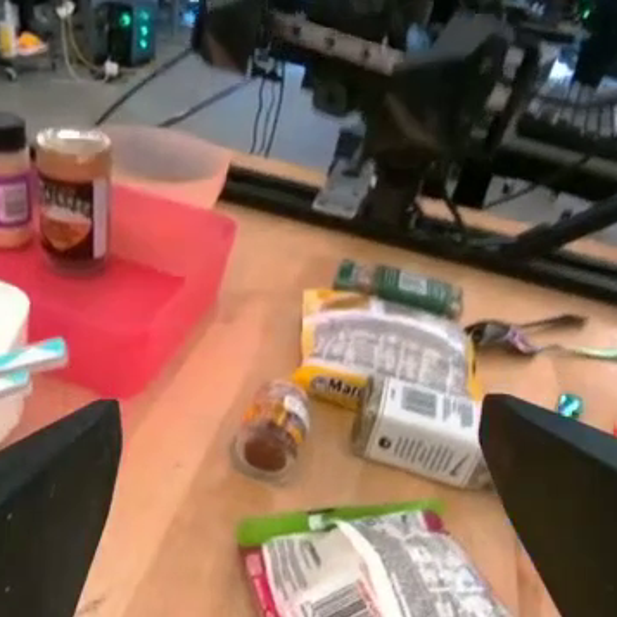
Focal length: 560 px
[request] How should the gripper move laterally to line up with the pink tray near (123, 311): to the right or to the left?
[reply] left
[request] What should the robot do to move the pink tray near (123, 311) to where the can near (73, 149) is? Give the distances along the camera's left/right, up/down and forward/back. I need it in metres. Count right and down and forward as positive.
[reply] [-0.034, -0.126, -0.024]
